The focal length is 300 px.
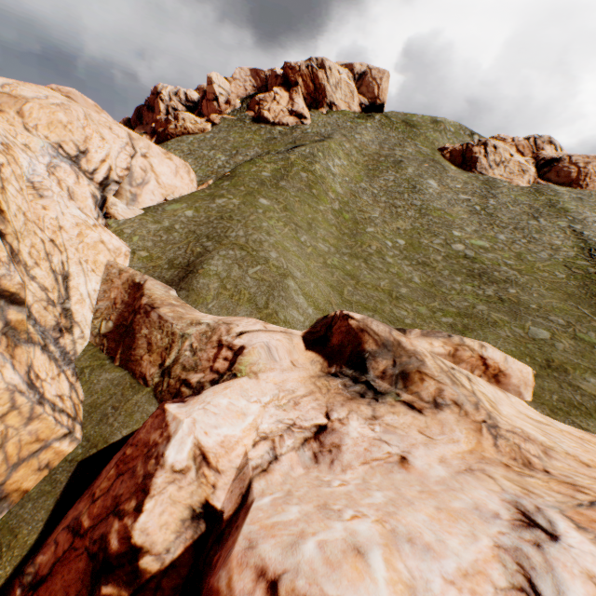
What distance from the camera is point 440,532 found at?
5.59 meters

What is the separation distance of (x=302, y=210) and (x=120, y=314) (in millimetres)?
19446

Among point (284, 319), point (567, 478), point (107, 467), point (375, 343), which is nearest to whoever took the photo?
point (567, 478)

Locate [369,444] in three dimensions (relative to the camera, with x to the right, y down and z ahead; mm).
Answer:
(2211, 4553, 9250)

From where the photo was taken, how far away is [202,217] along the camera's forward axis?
2528 centimetres

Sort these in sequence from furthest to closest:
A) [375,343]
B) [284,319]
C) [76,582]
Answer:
[284,319]
[375,343]
[76,582]

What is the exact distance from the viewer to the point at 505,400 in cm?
1384

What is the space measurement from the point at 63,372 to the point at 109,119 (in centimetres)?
2401

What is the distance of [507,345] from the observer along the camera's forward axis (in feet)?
61.6

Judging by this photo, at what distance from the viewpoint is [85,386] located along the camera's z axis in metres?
14.1

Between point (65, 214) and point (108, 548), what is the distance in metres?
16.8

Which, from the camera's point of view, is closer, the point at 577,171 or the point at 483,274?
the point at 483,274

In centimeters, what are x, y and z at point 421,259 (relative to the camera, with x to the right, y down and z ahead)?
(1176, -368, 2841)

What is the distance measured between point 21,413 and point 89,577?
229 inches

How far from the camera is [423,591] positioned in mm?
4367

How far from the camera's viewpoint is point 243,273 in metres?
19.8

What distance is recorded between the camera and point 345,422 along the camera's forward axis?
416 inches

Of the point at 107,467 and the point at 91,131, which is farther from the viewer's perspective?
the point at 91,131

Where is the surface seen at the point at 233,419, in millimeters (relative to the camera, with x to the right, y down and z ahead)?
(-2112, 3967, 9727)

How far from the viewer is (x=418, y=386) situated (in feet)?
40.1

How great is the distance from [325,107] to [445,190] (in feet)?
134

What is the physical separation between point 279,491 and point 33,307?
12.0 meters

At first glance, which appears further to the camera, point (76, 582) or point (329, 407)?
point (329, 407)
